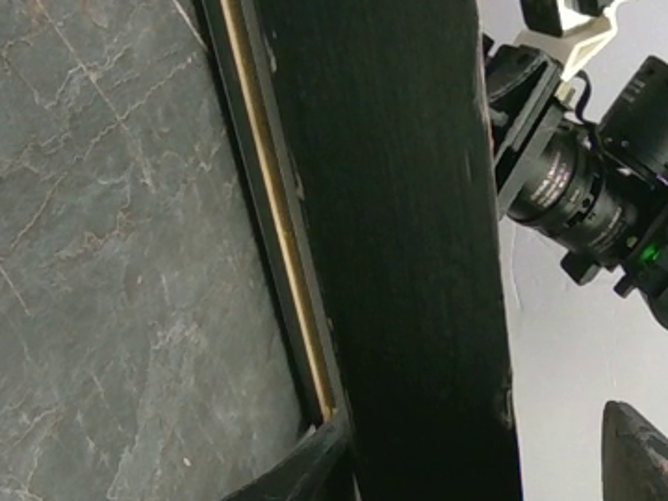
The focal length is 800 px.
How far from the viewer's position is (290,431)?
0.453m

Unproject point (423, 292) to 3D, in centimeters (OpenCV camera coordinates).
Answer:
(1.0, 0.5, 8.9)

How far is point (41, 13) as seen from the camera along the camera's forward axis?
0.859ft

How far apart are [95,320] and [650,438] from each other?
0.200 meters

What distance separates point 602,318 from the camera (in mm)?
795

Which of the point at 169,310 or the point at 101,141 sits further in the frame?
the point at 169,310

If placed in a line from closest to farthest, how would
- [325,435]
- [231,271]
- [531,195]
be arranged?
[325,435], [231,271], [531,195]

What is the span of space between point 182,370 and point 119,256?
60 mm

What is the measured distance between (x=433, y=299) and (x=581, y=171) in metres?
0.361

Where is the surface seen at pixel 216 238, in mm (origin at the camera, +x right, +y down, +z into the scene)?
(-50, -5, 376)

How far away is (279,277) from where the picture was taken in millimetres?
443

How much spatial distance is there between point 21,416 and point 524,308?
0.645 metres

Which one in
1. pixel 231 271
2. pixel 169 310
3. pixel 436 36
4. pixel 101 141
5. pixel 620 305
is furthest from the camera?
pixel 620 305

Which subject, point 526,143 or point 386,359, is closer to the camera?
point 386,359

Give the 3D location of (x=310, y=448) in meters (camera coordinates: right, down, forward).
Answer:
(-0.003, 0.029, 0.117)

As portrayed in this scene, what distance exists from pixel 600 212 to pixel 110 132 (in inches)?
10.31

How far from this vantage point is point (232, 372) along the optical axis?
37.8 centimetres

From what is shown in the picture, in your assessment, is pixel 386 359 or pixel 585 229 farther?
pixel 585 229

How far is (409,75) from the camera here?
0.080m

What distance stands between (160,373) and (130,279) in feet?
0.126

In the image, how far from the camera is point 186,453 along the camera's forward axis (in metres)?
0.322

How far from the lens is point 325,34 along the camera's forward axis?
0.254ft

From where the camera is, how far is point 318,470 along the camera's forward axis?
4.15 inches
